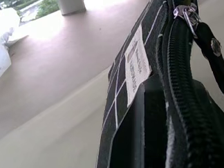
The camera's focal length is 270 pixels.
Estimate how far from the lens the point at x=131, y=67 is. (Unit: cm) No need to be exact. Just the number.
14

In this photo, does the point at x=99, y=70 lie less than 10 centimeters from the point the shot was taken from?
No.

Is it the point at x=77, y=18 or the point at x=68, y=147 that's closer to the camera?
point at x=68, y=147

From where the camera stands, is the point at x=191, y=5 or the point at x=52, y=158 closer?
point at x=191, y=5

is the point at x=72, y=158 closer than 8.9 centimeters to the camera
No.

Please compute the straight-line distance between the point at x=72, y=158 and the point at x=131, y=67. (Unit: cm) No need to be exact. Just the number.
11

